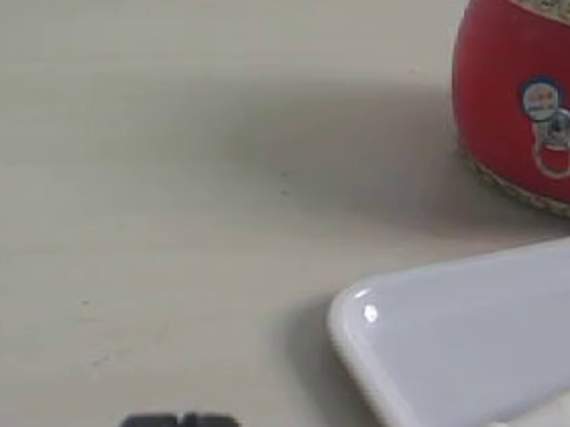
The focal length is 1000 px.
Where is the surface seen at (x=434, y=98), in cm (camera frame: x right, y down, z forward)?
(8.5, -6.6, 58.8)

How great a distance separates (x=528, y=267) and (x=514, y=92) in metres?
0.078

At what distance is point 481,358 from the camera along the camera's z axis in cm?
40.7

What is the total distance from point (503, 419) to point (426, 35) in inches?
13.25

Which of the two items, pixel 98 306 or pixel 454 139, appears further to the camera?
pixel 454 139

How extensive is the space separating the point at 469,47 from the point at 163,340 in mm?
205

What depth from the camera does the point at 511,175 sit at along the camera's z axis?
48.9cm

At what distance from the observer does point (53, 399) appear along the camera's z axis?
37.1 centimetres

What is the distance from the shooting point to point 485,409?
0.385 m

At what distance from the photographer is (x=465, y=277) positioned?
17.50 inches

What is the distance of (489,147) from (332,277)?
108mm

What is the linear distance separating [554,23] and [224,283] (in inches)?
7.01

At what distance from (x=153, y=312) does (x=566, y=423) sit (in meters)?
0.165

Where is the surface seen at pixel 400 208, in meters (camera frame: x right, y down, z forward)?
(0.055, -0.002, 0.494)

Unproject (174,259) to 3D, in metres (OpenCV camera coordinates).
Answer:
(-0.050, 0.021, 0.449)

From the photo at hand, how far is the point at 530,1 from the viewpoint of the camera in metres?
0.449

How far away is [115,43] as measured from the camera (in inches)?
24.85

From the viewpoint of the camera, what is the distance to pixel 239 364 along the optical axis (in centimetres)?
39.5

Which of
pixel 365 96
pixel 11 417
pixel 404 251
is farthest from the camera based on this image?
pixel 365 96

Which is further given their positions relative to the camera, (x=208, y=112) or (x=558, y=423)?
(x=208, y=112)

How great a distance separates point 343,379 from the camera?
393mm

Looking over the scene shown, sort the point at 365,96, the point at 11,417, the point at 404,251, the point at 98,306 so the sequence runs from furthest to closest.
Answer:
the point at 365,96 > the point at 404,251 > the point at 98,306 > the point at 11,417
